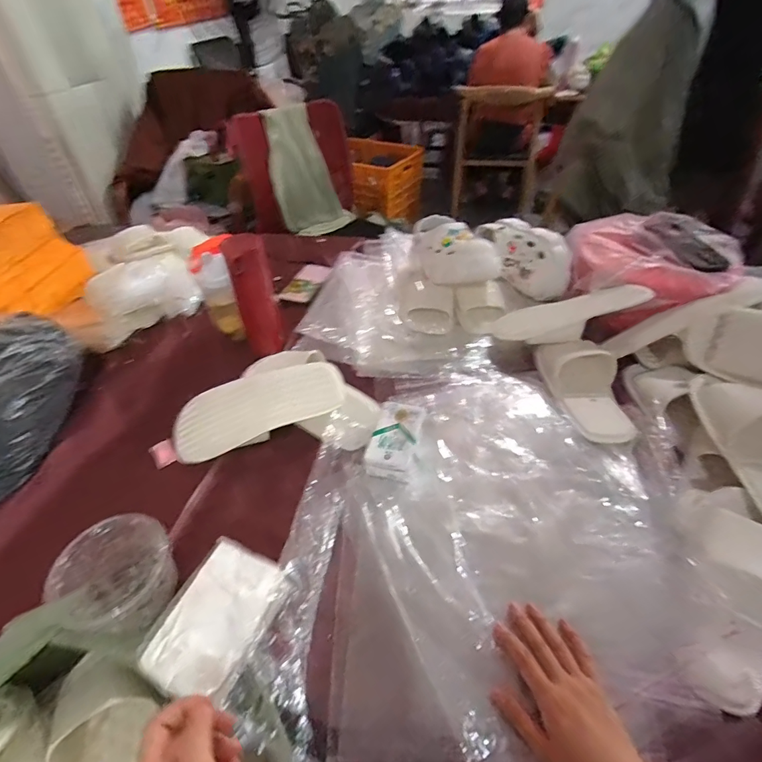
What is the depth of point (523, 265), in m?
0.874
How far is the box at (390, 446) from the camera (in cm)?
61.7
